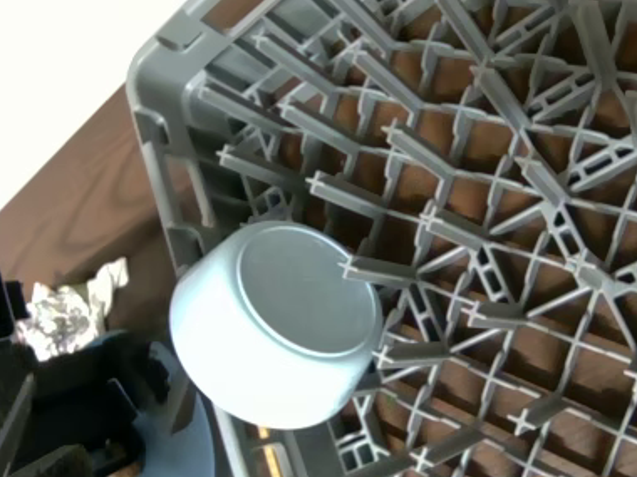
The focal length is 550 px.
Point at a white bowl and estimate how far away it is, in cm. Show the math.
Position in the image: (277, 325)
Endpoints: (213, 249), (343, 405)
Apparent span = √((343 − 213)² + (405 − 249)²) = 203 px
True span ≈ 11.0 cm
Depth = focal length × true span ÷ apparent span = 550 × 11.0 ÷ 203 = 29.8 cm
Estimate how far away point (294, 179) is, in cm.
39.3
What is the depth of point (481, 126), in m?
0.35
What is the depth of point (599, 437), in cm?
30.1
